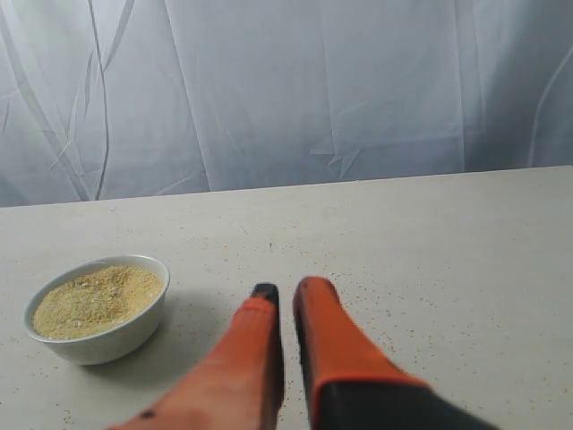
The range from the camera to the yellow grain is 42cm.
